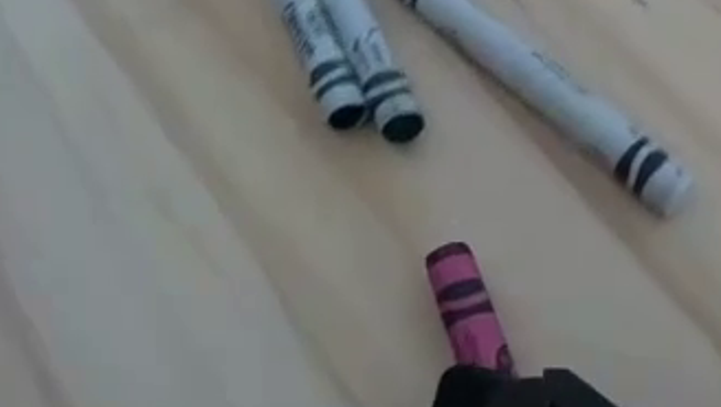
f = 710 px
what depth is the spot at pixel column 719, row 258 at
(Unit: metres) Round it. 0.12
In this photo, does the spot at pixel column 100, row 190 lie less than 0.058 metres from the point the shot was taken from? No.
